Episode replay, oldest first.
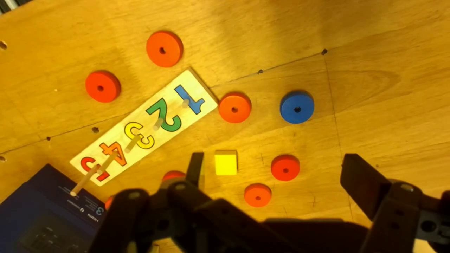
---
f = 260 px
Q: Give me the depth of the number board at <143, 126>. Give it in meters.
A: about 0.313 meters
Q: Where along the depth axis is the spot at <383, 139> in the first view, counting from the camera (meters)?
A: about 0.313 meters
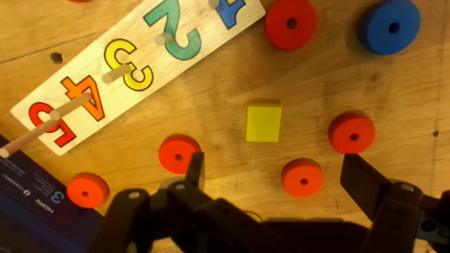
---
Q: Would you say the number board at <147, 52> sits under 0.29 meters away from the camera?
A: yes
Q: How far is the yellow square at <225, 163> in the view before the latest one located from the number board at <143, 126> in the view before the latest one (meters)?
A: about 0.112 meters
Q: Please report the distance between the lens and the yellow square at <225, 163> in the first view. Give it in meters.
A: about 0.333 meters
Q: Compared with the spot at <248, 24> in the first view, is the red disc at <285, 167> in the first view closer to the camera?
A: no
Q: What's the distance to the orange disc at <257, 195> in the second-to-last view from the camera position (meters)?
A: about 0.357 meters
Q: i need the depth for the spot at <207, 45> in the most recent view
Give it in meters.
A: about 0.187 meters
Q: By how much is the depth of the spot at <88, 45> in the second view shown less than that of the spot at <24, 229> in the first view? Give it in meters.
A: 0.098 meters
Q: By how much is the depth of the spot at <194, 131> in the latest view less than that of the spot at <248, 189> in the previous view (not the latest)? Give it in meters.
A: 0.126 meters
